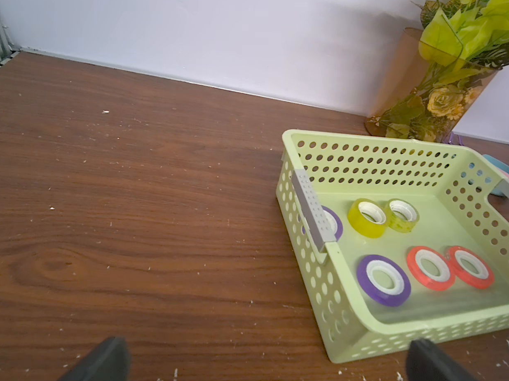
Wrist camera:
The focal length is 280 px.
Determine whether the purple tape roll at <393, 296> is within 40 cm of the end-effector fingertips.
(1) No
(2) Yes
(2)
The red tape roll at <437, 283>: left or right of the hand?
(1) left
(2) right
(2)
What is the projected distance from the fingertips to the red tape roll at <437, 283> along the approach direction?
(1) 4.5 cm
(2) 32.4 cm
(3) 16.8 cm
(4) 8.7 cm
(3)
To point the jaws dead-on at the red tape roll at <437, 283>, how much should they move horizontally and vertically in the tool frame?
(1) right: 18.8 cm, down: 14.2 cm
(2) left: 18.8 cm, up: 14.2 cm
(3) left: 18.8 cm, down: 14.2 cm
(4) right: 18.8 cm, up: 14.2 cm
(1)
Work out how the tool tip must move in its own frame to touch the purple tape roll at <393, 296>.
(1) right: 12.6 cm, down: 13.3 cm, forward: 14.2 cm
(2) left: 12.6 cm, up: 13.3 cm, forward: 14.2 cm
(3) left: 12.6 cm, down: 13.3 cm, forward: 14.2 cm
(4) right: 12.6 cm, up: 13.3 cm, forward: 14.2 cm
(1)
